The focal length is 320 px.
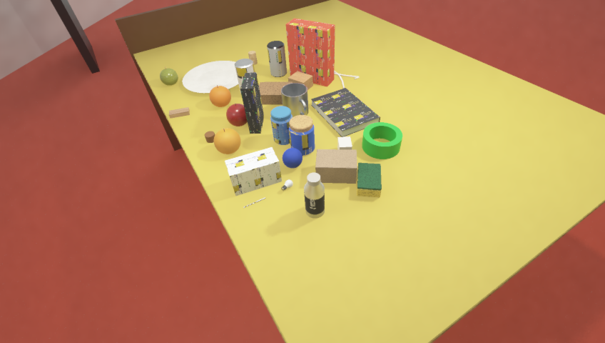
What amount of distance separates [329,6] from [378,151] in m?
1.258

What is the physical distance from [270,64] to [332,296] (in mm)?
914

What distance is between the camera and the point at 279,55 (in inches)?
47.32

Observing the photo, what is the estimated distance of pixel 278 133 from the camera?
36.94 inches

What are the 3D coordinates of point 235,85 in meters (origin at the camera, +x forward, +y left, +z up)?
(1.211, 0.256, 0.327)

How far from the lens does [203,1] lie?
1524 mm

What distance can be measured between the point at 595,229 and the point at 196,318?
1720mm

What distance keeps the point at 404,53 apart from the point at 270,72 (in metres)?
0.577

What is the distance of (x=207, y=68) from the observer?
1333 millimetres

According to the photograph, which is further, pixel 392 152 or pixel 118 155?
pixel 118 155

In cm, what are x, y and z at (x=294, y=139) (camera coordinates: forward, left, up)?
(89.5, 2.3, 8.9)

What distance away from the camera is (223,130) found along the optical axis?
92.5 cm

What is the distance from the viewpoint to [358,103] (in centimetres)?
106.6

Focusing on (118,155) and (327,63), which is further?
(118,155)

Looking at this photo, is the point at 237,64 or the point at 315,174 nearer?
the point at 315,174

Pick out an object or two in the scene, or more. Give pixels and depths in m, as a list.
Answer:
- jar (302, 133): 0.874 m
- sponge (369, 180): 0.806 m
- block (179, 112): 1.105 m
- box (337, 166): 0.814 m

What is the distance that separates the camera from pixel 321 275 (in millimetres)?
671

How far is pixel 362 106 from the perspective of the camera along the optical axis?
1.050 meters
